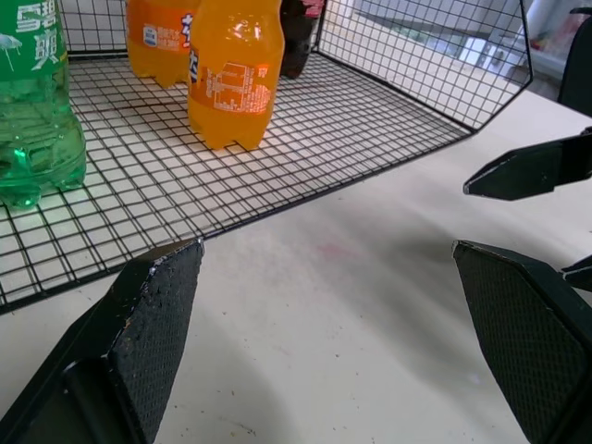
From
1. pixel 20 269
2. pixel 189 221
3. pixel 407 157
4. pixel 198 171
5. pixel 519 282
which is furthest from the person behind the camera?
pixel 407 157

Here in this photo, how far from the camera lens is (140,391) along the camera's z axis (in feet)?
0.213

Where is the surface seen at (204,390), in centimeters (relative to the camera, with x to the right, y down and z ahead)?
(-3.4, 6.3, 13.6)

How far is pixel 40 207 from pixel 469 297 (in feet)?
0.679

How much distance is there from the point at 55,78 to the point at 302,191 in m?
0.150

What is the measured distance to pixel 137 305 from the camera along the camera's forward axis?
6.5cm

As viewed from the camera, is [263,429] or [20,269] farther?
[20,269]

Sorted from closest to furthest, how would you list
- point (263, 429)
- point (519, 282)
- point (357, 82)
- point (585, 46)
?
point (519, 282) < point (263, 429) < point (357, 82) < point (585, 46)

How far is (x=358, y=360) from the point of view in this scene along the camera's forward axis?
15.9cm

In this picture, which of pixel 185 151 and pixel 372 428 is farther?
pixel 185 151

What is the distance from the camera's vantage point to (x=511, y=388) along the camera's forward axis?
0.248 feet

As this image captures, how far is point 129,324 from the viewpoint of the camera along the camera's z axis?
62 millimetres

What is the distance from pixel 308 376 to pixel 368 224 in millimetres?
115

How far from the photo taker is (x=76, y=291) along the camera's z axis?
0.156m

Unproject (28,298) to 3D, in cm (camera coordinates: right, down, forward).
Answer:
(-11.1, 3.1, 14.9)

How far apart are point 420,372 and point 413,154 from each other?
0.718ft

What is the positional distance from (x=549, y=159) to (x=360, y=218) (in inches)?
4.28

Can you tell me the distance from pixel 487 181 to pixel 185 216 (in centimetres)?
16.7

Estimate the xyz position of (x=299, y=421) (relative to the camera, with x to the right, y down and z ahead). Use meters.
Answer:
(0.001, 0.074, 0.135)

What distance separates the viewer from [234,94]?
236mm

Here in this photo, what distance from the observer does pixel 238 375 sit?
14.4 centimetres

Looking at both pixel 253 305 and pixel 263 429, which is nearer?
pixel 263 429

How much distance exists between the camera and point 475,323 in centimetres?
9.2
